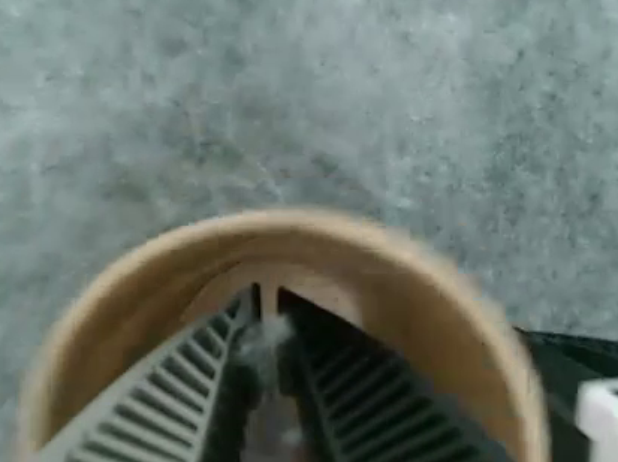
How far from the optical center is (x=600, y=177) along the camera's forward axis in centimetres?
21.0

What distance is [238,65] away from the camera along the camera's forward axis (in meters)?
0.184

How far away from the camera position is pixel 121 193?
174 mm

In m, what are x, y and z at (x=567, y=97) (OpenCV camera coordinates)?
(0.080, -0.041, 0.209)

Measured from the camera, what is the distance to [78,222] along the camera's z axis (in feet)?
0.561

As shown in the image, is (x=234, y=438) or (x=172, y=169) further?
(x=172, y=169)

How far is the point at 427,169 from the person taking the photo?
196mm

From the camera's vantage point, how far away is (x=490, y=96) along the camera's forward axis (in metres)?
0.201

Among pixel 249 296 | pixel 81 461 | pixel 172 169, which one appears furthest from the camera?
pixel 172 169

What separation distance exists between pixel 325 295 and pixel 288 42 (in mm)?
70

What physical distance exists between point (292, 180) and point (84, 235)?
0.183 ft

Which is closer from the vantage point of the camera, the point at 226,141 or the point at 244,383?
the point at 244,383

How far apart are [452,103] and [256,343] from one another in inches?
4.36

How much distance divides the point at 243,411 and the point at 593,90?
157mm

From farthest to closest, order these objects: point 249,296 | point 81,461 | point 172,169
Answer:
point 172,169 > point 249,296 > point 81,461

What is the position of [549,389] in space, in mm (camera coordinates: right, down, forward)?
(55, 36, 156)

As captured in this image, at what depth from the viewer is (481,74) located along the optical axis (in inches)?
7.92

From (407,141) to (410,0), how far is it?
0.138ft

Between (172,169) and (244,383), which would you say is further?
(172,169)

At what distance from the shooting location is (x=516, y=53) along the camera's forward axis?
205mm

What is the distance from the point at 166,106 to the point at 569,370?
119 mm

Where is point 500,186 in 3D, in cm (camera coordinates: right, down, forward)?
(5.7, -1.3, 20.1)

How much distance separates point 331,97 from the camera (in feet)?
0.623
